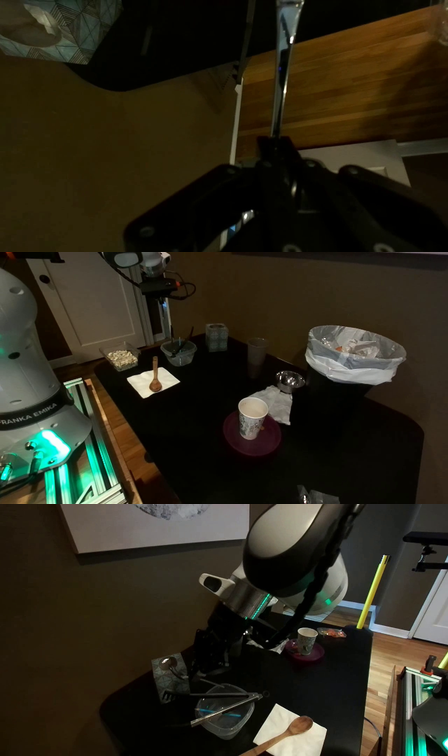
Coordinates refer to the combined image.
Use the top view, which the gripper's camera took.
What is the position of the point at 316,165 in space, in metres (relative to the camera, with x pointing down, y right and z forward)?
(0.019, 0.045, 0.128)

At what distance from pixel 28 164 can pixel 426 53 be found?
5.157ft

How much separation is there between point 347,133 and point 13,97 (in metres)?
1.770

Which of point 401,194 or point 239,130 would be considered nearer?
point 401,194

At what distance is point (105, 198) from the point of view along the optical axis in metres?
0.593

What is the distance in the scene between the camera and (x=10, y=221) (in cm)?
42.9

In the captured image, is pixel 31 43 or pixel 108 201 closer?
pixel 31 43

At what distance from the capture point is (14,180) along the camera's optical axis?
1.426ft

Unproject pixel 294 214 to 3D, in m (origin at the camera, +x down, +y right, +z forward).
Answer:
(0.029, 0.023, 0.085)

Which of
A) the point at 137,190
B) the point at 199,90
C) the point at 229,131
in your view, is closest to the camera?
the point at 137,190

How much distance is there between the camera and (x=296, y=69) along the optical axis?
4.545 feet

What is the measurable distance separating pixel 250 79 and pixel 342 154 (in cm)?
88.5

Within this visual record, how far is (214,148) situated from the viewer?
108.1 cm

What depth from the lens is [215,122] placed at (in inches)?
42.64

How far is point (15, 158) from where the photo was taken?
0.436 m

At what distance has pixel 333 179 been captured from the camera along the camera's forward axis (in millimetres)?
110

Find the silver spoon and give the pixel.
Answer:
[286,38]

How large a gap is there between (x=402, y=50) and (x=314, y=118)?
1.958 feet
